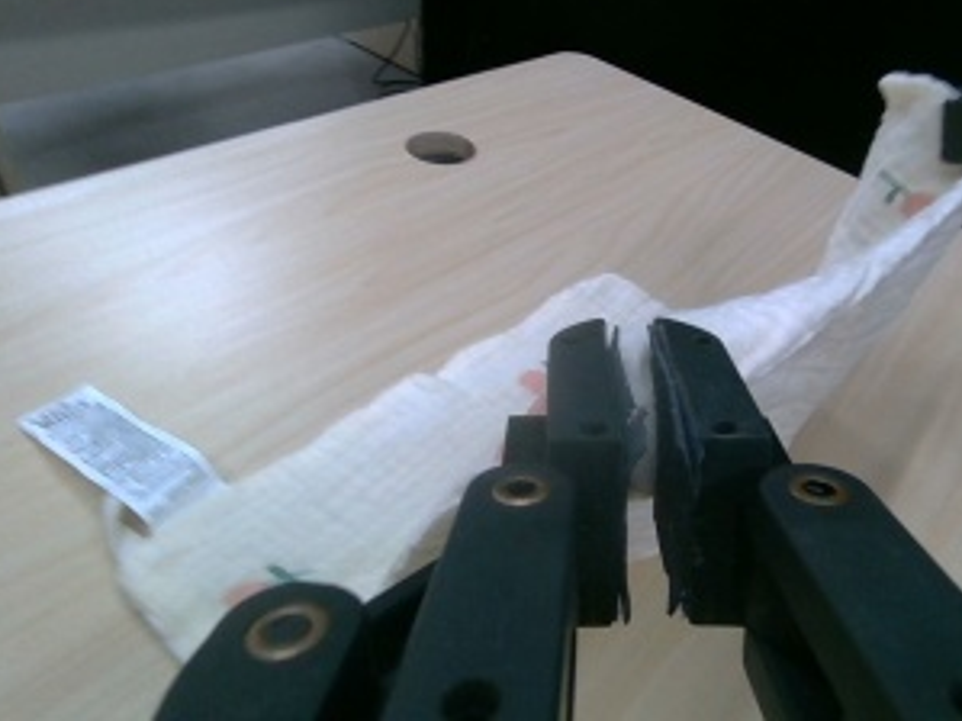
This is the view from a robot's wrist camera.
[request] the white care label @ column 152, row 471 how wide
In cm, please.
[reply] 2.8
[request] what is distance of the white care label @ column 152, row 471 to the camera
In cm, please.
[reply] 27.2
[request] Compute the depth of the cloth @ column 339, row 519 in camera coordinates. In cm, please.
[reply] 26.9
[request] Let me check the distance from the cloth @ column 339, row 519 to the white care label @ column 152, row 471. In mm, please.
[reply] 77
